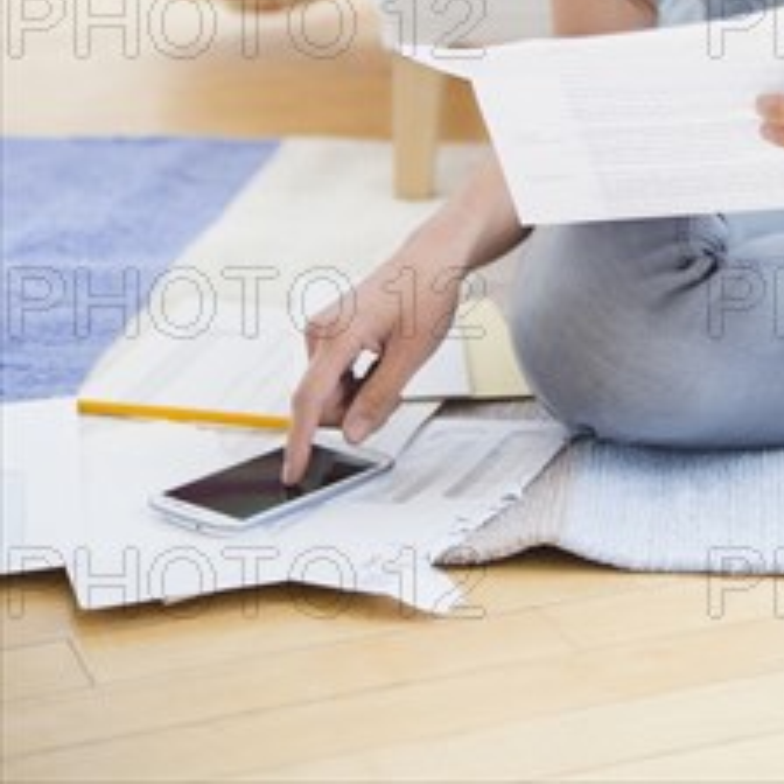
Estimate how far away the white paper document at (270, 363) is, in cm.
271.8
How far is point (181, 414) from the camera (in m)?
2.642
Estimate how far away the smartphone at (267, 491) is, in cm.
250.8
